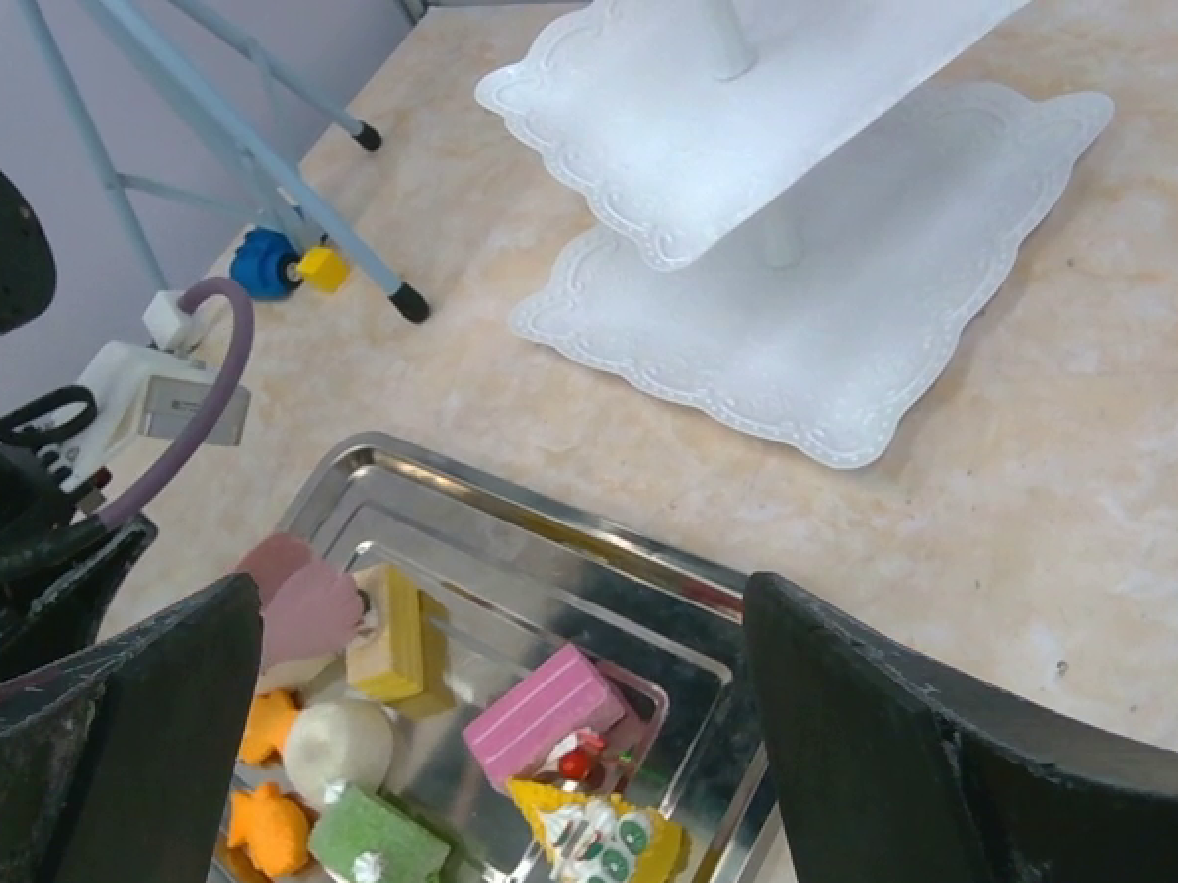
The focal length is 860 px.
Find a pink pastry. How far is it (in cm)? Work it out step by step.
Position in the image: (562, 702)
Edges: (483, 770), (602, 675)
Size in the image = sqrt((602 - 483)**2 + (770 - 675)**2) = 152 px
Actual size ~ 6.8 cm
Distance from the camera = focal length * actual size / size in the image = 860 * 6.8 / 152 = 38.5 cm
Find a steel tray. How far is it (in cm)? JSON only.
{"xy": [544, 577], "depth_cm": 45.1}
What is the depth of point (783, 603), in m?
0.13
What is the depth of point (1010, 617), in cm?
34.4
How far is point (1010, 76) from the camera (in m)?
0.49
